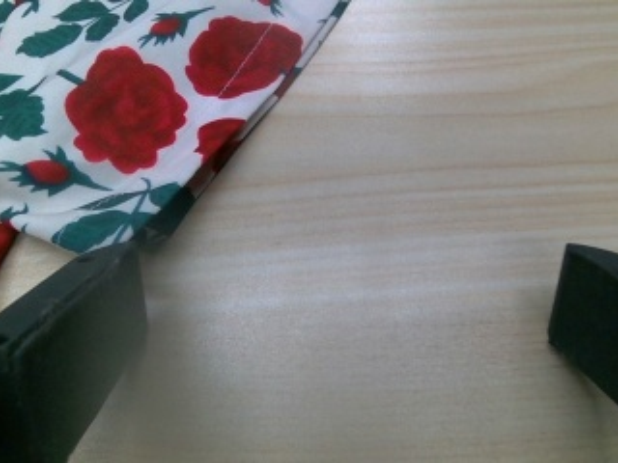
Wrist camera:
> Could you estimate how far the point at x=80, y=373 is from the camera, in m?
0.063 metres.
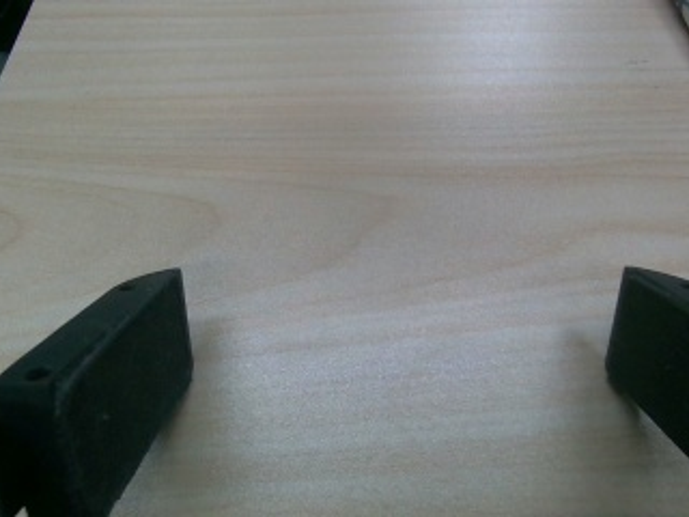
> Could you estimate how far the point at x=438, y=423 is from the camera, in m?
0.092 metres.
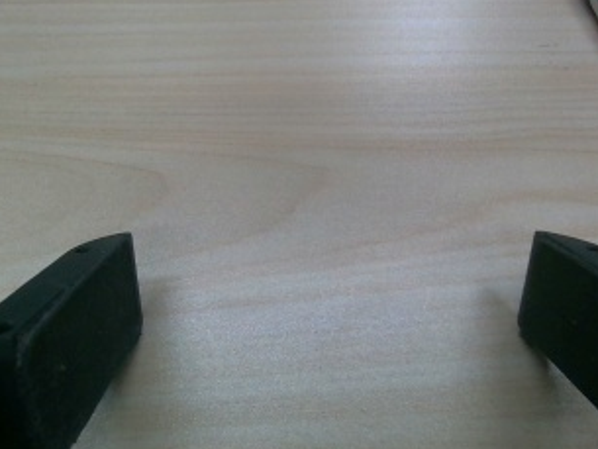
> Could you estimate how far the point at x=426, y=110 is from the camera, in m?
0.130 metres.
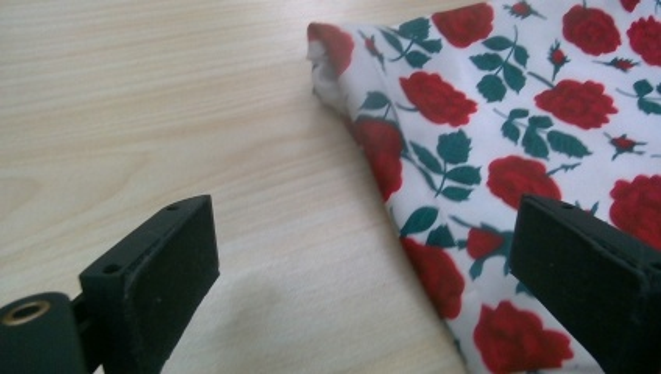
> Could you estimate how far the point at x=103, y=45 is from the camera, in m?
0.181 metres.
